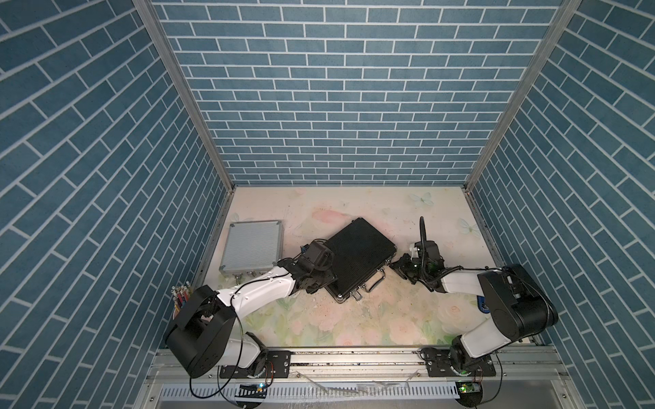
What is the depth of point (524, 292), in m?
0.51
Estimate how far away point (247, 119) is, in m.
1.00
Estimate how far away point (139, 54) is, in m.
0.71
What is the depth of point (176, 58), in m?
0.83
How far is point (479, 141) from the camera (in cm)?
108.0
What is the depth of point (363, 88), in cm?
90.2
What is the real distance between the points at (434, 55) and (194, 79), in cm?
82.3
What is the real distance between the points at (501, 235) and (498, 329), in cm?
65.6
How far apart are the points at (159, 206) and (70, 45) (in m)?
0.42
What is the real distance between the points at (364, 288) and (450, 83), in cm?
78.8
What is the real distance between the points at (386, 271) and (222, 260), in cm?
60.2
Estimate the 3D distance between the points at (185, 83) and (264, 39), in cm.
32.8
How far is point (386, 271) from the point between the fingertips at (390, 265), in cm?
2.7
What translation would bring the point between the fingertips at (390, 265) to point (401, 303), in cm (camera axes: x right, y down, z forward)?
2.0, 11.5, -8.1
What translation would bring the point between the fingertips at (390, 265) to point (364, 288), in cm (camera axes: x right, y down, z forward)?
-10.6, 6.5, -7.3
